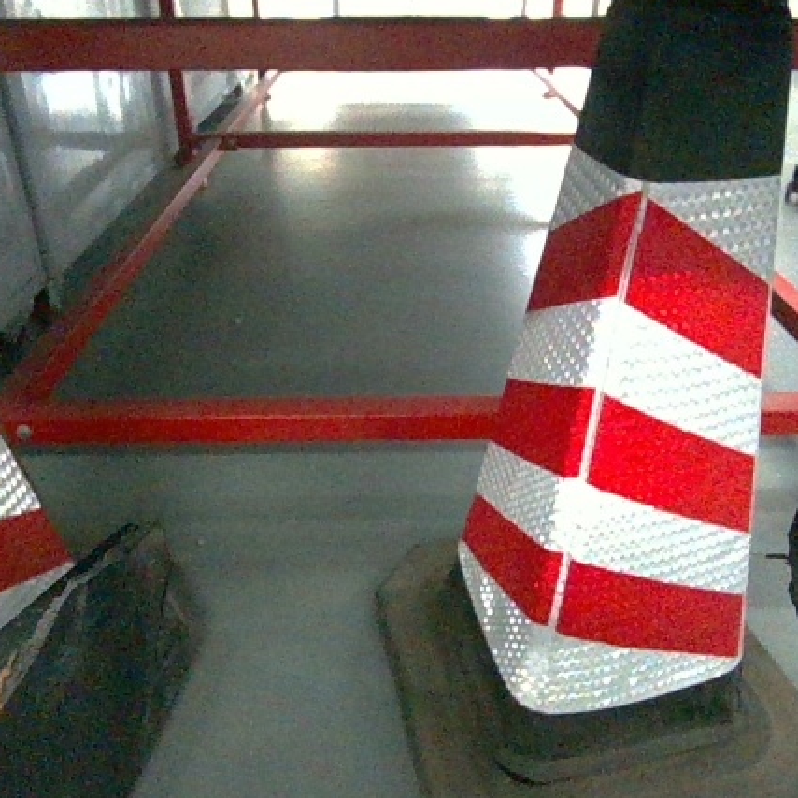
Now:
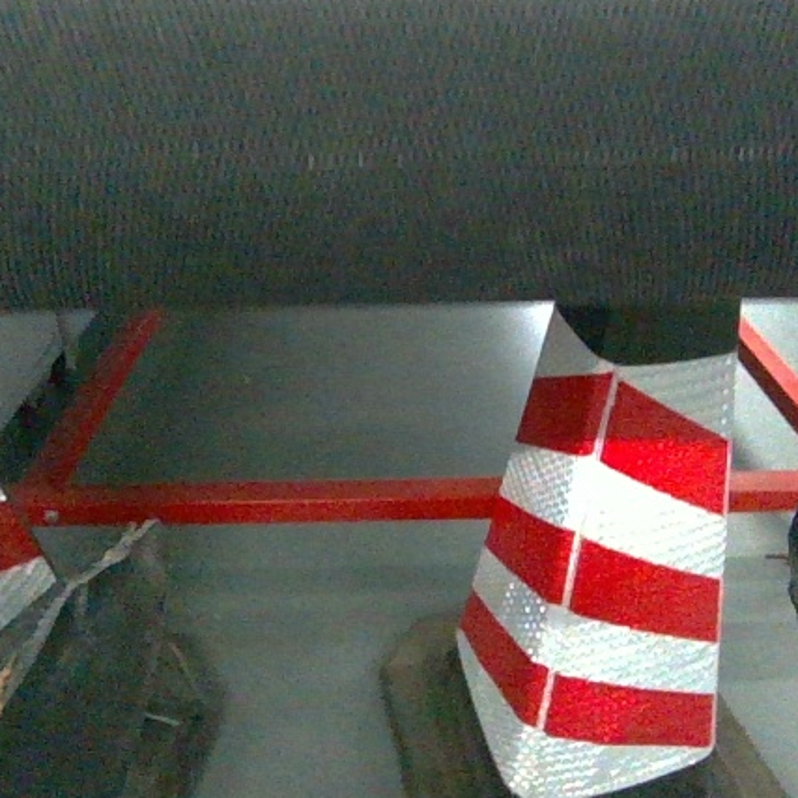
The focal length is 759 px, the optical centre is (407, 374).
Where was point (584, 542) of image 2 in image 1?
[605, 400]
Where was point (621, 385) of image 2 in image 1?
[650, 208]
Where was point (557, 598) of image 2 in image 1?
[574, 470]
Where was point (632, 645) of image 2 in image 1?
[656, 528]
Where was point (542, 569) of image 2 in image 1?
[557, 439]
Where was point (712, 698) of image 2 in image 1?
[742, 600]
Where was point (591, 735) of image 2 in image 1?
[609, 635]
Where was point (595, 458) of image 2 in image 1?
[619, 298]
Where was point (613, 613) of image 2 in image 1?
[636, 488]
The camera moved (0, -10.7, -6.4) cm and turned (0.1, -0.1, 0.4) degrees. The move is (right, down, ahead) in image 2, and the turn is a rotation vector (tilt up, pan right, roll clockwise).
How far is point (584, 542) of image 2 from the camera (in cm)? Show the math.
In image 1: (605, 400)
Lens distortion: small
With the camera's turn undone = (605, 400) rotated by (-0.1, 0.1, -0.4) degrees = (607, 400)
Shift in y = 400 - 542 = -142 px
Pixels from centre = 400 - 374 = 26 px
Depth = (focal length * move down - pixels from centre * move ahead) / shift = (759 * (-10.7) - 26 * (-6.4)) / (-142) = (-8121.3 - (-166.4)) / (-142) = -7954.9 / (-142) = 56.0 cm
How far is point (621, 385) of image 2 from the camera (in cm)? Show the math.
In image 1: (650, 208)
Lens distortion: small
With the camera's turn undone = (650, 208) rotated by (-0.1, 0.1, -0.4) degrees = (650, 208)
Shift in y = 208 - 385 = -177 px
Pixels from centre = 208 - 374 = -166 px
Depth = (focal length * move down - pixels from centre * move ahead) / shift = (759 * (-10.7) - (-166) * (-6.4)) / (-177) = (-8121.3 - 1062.4) / (-177) = -9183.7 / (-177) = 51.9 cm
